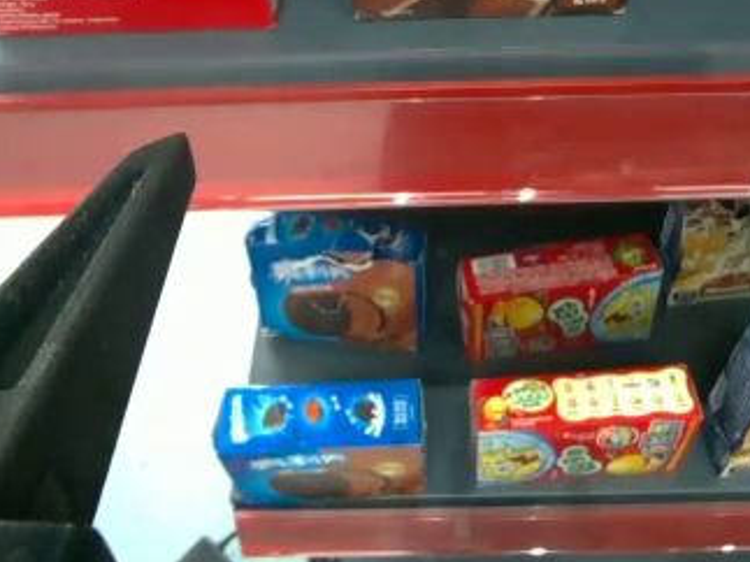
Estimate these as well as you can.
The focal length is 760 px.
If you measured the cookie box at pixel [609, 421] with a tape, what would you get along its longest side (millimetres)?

Approx. 147 mm.

